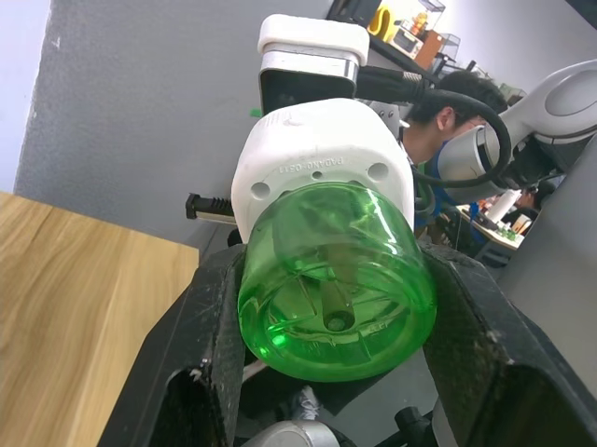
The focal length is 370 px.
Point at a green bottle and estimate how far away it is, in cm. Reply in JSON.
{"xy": [337, 300], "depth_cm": 7.9}
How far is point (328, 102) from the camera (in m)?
0.116
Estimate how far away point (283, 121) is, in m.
0.107
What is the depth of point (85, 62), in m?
0.576
